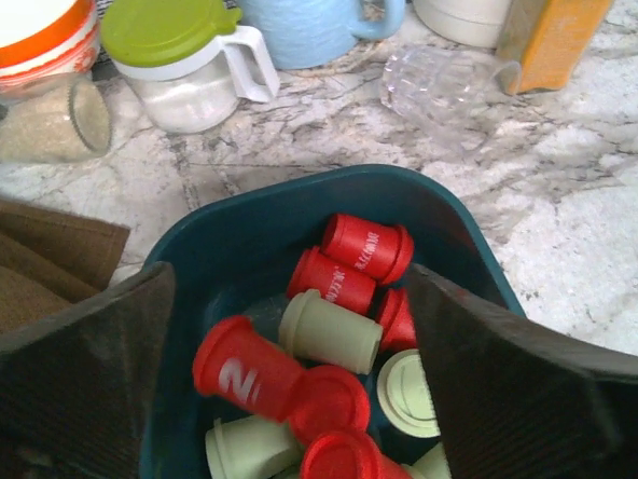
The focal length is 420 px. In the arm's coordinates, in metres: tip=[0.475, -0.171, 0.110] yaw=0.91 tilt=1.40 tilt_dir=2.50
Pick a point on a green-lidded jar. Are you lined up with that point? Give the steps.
Green-lidded jar: at (180, 48)
Where the gripper would land if lowered vertically: (292, 318)
Offset right in the image ≈ -0.066 m
Offset up in the image ≈ 0.163 m
Image right, in the arm's axes = (cos(yaw), sin(yaw)) = (cos(0.91), sin(0.91)) = (0.614, 0.790)
Image up, in the arm's axes = (-sin(yaw), cos(yaw)) = (-0.790, 0.614)
Move = offset right · image right + offset up · image up = -0.066 · (0.614, 0.790) + 0.163 · (-0.790, 0.614) = (-0.169, 0.048) m
Target = tip + move = (0.475, -0.171) + (-0.169, 0.048) = (0.306, -0.123) m
Length of the move = √((-0.169)² + 0.048²) = 0.176 m
Lined up (within 0.02 m)? 0.176 ≥ 0.02, so no
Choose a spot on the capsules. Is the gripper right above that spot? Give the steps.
Capsules: at (326, 333)
Where the gripper would land if lowered vertically: (292, 318)
Offset right in the image ≈ 0.016 m
Offset up in the image ≈ -0.007 m
Image right, in the arm's axes = (cos(yaw), sin(yaw)) = (cos(0.91), sin(0.91)) = (0.614, 0.790)
Image up, in the arm's axes = (-sin(yaw), cos(yaw)) = (-0.790, 0.614)
Move = offset right · image right + offset up · image up = 0.016 · (0.614, 0.790) + (-0.007) · (-0.790, 0.614) = (0.015, 0.008) m
Target = tip + move = (0.475, -0.171) + (0.015, 0.008) = (0.490, -0.163) m
Length of the move = √(0.015² + 0.008²) = 0.017 m
Lined up (within 0.02 m)? 0.017 < 0.02, so yes
